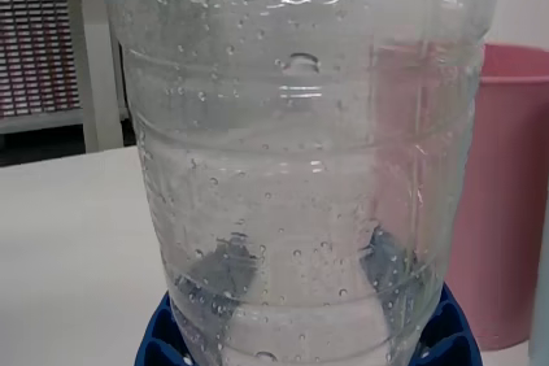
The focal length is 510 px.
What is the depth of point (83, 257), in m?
0.53
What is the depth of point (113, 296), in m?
0.47
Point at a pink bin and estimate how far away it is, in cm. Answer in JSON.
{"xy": [496, 247], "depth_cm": 37.3}
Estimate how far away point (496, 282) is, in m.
0.38
